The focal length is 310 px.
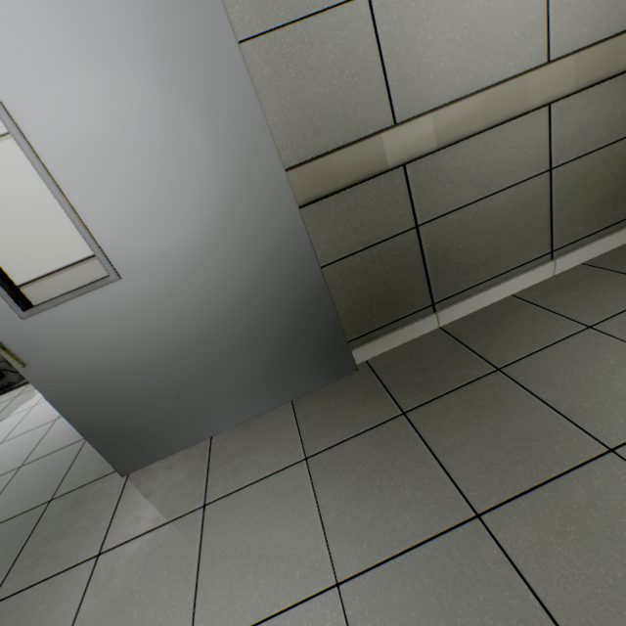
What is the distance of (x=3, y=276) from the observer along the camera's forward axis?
4.26ft

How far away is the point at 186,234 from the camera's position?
4.45 ft

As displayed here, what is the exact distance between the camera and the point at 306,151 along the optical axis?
4.64ft

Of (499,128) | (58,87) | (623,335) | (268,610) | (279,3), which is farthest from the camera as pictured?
(499,128)

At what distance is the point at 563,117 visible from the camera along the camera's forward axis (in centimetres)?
162

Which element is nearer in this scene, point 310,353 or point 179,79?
point 179,79

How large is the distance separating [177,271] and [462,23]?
1651mm

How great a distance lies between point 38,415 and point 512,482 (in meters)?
3.70

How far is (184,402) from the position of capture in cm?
167

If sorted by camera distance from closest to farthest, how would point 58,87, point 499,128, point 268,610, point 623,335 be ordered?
point 268,610 < point 58,87 < point 623,335 < point 499,128

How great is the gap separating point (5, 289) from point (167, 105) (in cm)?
99

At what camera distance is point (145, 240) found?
1331 millimetres

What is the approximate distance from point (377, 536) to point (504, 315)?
1.38 m

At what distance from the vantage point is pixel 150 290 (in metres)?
1.41

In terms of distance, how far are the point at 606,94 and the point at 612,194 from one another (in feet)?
1.82

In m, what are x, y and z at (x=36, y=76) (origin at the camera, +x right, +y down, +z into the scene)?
(-0.94, -0.81, 1.07)

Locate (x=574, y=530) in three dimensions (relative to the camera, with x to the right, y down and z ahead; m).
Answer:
(0.75, 0.63, 0.90)

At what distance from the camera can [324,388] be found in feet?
5.94

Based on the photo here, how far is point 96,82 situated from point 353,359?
5.34 ft

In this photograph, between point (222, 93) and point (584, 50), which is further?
point (584, 50)

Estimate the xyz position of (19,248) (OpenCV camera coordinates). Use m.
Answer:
(-1.24, -0.27, 1.32)

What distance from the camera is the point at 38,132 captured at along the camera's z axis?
1.12 m

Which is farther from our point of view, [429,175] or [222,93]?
[429,175]
